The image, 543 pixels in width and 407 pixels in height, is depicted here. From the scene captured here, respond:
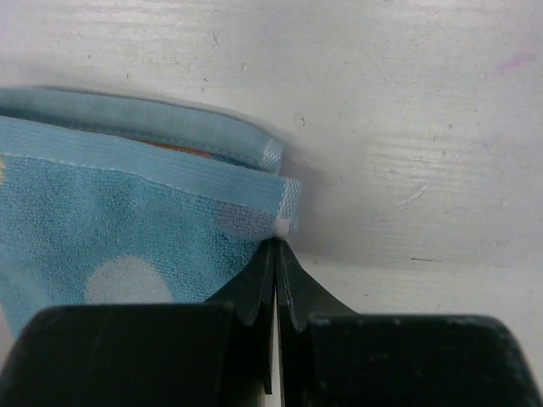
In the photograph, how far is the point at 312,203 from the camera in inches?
5.63

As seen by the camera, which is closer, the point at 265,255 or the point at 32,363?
the point at 32,363

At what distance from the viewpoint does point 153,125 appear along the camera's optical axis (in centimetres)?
13.2

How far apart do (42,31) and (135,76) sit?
37 mm

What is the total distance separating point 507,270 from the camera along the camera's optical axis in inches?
5.67

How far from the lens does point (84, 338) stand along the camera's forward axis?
0.105ft

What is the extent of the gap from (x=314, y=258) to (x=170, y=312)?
126mm

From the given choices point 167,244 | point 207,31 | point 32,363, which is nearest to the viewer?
point 32,363

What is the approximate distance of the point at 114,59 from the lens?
0.127 metres

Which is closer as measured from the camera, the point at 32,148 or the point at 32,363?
the point at 32,363

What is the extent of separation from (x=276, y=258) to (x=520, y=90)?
10.2 centimetres

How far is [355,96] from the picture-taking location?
121 millimetres

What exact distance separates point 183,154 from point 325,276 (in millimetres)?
86

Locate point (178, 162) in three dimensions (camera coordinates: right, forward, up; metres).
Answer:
(-0.036, 0.129, 0.016)

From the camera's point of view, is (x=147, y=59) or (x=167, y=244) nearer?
(x=147, y=59)

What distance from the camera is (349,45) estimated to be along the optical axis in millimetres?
114

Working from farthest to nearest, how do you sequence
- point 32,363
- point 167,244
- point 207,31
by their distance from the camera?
1. point 167,244
2. point 207,31
3. point 32,363

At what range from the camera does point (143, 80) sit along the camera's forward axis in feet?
0.424

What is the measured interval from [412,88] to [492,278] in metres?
0.094

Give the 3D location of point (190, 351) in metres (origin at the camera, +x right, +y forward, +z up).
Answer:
(-0.008, 0.031, -0.014)

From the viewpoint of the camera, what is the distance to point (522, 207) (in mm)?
130

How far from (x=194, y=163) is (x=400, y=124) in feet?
0.257

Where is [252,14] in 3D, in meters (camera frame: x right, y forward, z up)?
(-0.007, 0.114, 0.064)
